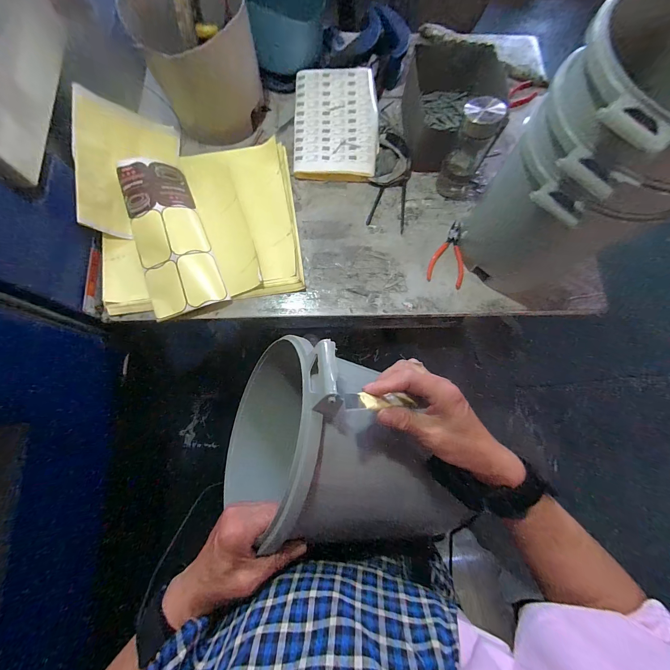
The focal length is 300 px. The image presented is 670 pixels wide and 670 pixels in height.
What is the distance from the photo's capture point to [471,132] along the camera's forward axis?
55.0cm

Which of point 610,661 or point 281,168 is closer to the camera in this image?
point 610,661

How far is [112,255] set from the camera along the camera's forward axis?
606 mm

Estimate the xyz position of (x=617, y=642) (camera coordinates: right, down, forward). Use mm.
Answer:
(197, 214, 208)

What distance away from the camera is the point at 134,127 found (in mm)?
655

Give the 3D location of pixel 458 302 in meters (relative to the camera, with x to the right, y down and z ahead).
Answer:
(0.255, -0.067, 0.621)

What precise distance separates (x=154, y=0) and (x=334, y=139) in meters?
0.443

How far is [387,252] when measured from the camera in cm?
65.2

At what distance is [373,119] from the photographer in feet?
2.275

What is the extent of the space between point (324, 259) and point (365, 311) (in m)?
0.146

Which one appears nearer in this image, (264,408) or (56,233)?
(264,408)

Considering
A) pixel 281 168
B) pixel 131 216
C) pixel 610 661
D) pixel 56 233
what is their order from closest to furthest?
pixel 610 661, pixel 56 233, pixel 131 216, pixel 281 168

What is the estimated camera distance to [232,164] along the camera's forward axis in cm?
67.1

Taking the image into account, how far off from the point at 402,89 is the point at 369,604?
1023mm

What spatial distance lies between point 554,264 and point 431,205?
0.279 meters

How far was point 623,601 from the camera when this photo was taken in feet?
0.781

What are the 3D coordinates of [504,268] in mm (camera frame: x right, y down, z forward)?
(336, -132, 594)

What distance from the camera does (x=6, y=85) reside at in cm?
42.5

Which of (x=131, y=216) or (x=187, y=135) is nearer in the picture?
(x=131, y=216)

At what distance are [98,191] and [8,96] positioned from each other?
16.7cm

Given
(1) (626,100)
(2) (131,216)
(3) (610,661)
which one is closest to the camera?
(3) (610,661)

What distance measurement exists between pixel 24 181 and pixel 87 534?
580 millimetres

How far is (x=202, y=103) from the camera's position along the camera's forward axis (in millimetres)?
643
